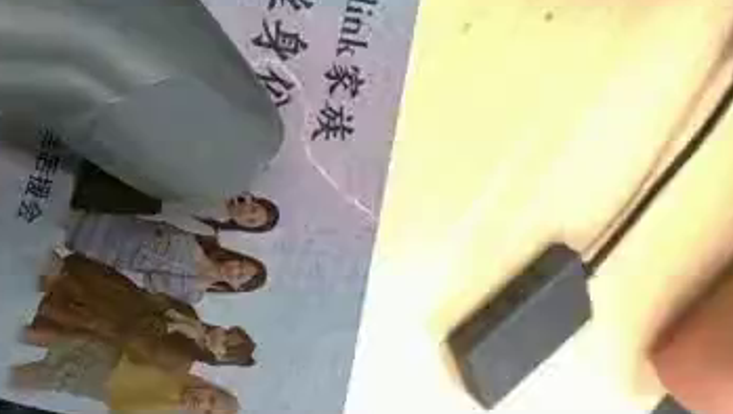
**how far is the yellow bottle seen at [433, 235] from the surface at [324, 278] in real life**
I'd need a view that shows the yellow bottle, and this one doesn't.

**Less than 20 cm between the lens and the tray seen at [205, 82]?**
I can't tell, because I don't see any tray.

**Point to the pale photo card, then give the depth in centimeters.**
[288, 303], 11.8 cm

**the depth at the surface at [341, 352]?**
Maybe 11.8 cm.

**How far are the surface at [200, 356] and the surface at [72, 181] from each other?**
About 2.9 cm apart.

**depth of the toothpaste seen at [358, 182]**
I can't see the toothpaste here.

